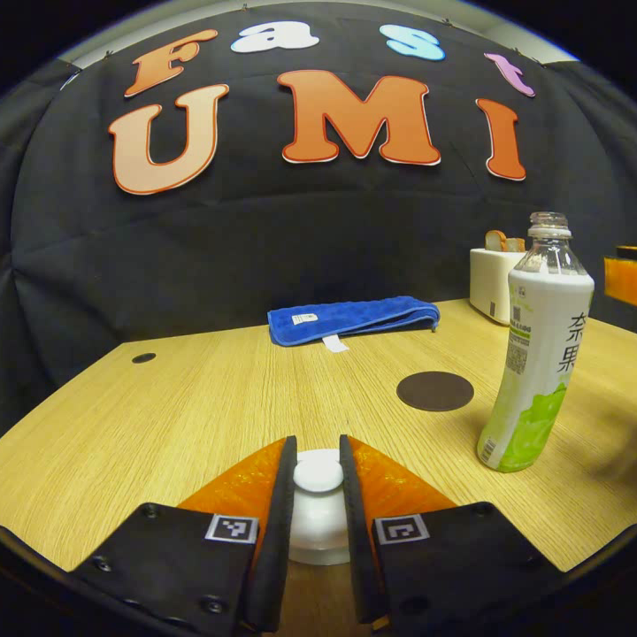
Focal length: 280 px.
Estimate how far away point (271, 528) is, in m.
0.07
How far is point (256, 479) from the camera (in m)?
0.10
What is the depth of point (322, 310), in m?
0.62
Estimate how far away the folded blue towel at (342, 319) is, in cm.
57.5
